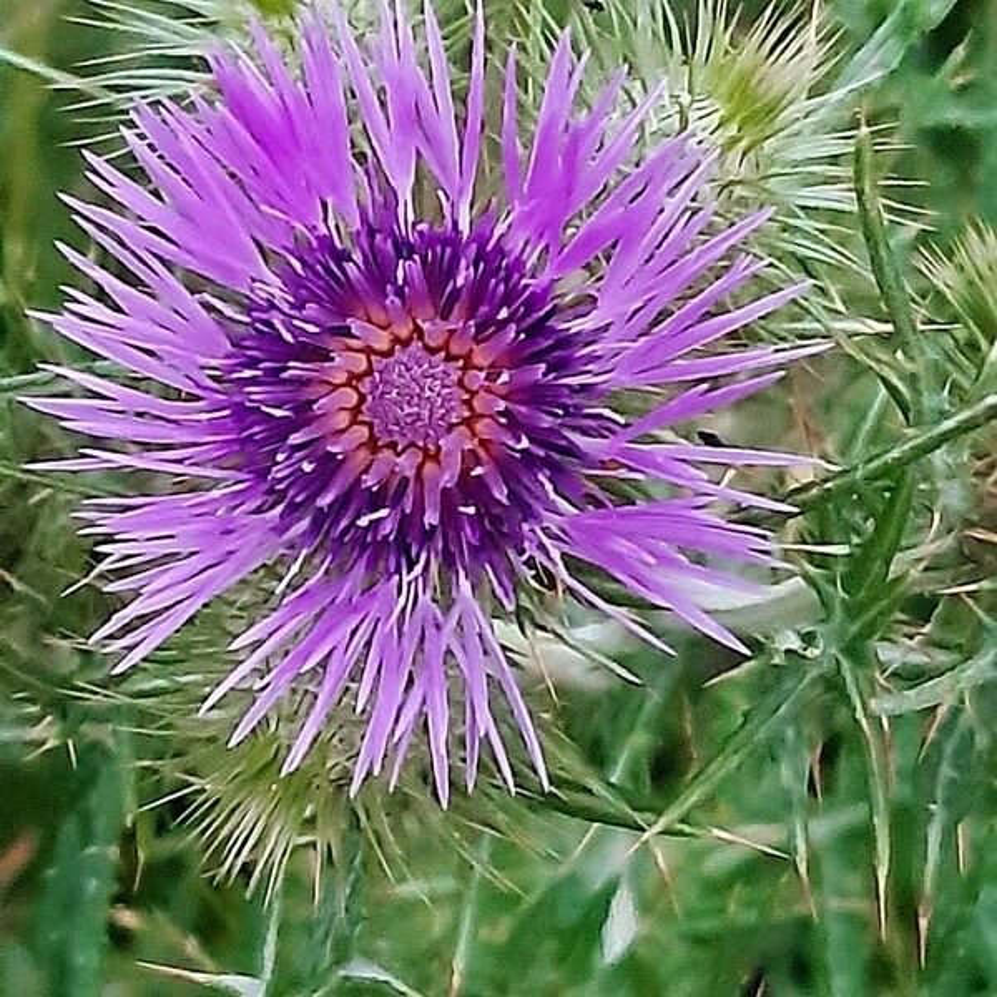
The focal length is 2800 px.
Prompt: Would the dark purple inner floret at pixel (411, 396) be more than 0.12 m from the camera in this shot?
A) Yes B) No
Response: A

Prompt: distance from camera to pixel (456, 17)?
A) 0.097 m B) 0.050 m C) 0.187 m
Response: C

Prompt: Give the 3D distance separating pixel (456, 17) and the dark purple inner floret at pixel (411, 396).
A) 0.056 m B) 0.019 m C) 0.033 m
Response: C

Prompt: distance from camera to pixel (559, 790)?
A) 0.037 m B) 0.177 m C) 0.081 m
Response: B

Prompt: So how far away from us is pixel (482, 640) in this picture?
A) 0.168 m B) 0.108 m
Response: A

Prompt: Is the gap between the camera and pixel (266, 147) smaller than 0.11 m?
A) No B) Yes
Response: A

